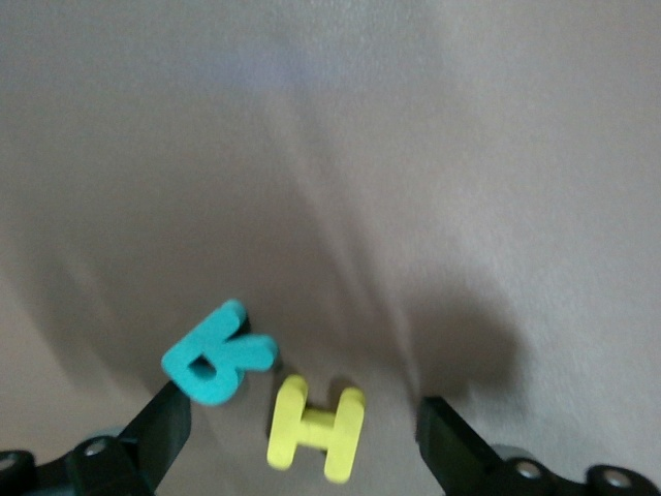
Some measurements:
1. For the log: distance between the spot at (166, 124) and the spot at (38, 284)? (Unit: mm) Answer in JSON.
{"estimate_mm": 75}
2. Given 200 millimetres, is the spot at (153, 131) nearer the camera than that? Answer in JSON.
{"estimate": true}
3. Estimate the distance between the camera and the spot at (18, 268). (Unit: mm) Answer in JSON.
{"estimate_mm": 140}
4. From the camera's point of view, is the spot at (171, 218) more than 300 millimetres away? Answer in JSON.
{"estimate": false}
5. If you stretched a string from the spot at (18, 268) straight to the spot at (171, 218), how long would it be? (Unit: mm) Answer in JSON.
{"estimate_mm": 61}
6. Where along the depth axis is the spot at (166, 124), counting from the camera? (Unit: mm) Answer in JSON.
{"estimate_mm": 124}
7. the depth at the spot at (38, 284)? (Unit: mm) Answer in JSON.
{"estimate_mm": 140}
